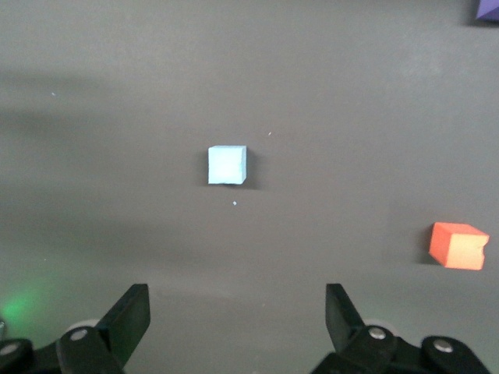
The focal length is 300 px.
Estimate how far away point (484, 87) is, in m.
0.507
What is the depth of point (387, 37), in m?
0.505
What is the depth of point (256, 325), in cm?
63.2
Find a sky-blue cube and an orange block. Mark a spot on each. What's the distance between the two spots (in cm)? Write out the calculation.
Sky-blue cube: at (226, 159), depth ~ 50.8 cm
Orange block: at (456, 245), depth ~ 50.2 cm
Offset across the image ~ 41.3 cm
Depth offset = 50.8 - 50.2 = 0.6 cm
Straight-line distance = sqrt(offset across the image**2 + depth offset**2) = sqrt(41.3**2 + 0.6**2) = 41.3 cm
